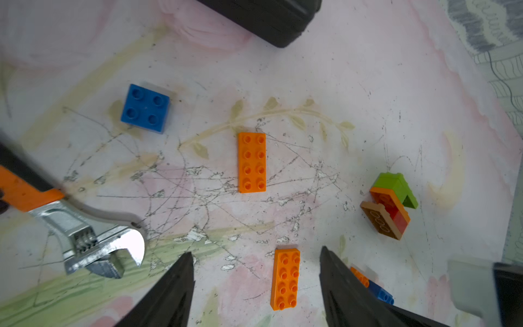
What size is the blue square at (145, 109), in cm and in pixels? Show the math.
Physical span ≈ 3.2 cm
Edges: (140, 127), (152, 90)
Span in the image = √((152 − 140)² + (127 − 90)²) = 39 px
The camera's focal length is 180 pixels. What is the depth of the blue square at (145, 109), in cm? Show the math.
Depth = focal length × physical span / span in the image = 180 × 3.2 / 39 = 14.8 cm
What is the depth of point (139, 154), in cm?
17.4
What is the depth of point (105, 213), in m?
0.163
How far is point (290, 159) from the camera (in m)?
0.237
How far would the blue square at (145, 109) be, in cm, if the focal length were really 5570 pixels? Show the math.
Depth = focal length × physical span / span in the image = 5570 × 3.2 / 39 = 457.0 cm
